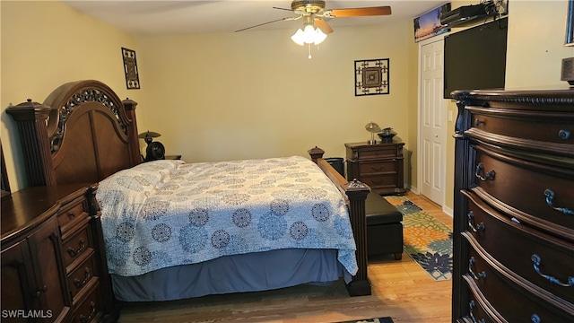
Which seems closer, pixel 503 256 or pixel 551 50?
pixel 503 256

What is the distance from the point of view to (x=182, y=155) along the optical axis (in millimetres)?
5207

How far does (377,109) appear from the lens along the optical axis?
5.25 meters

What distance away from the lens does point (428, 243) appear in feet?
11.2

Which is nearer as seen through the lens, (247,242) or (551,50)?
(551,50)

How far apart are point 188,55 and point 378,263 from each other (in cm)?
368

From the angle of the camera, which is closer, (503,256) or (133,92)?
(503,256)

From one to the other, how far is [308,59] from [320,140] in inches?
45.8

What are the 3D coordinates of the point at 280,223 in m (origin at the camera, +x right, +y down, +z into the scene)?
(-0.05, 0.43, 2.49)

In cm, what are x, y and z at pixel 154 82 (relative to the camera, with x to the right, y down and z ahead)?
(-184, -109, 501)

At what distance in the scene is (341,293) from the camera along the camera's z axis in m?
2.67

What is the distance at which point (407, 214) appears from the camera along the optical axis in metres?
4.23

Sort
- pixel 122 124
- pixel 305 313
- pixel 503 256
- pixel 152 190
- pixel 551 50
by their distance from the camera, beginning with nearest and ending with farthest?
1. pixel 503 256
2. pixel 551 50
3. pixel 305 313
4. pixel 152 190
5. pixel 122 124

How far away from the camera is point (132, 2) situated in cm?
318

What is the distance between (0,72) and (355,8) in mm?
2843

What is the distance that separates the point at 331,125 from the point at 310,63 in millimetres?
928

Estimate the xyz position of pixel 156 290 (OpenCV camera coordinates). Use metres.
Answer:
(-0.91, 0.90, 2.52)

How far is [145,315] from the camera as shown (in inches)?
100

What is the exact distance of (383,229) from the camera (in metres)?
3.02

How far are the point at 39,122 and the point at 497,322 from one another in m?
2.61

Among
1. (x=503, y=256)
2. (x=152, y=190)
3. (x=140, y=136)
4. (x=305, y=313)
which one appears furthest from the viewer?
(x=140, y=136)

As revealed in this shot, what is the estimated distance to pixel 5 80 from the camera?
2.30m

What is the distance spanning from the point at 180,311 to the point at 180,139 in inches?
120
